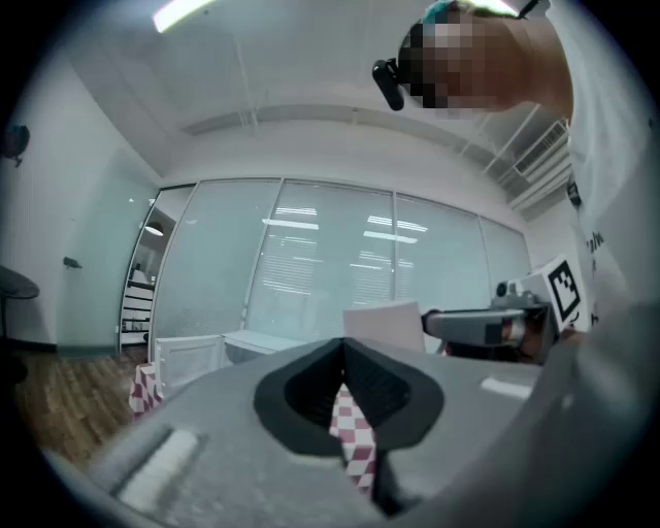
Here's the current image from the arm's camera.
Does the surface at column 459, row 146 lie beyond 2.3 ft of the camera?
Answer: Yep.
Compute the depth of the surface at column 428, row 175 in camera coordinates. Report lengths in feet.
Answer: 4.8 ft.
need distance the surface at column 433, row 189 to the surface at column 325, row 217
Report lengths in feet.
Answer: 4.0 ft.
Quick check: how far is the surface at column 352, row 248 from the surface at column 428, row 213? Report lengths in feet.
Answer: 2.8 ft.
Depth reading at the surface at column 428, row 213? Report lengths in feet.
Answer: 4.4 ft.
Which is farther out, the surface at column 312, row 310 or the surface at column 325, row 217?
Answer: The surface at column 325, row 217.
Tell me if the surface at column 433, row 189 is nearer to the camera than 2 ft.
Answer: Nope.
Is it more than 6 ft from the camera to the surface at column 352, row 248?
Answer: Nope.
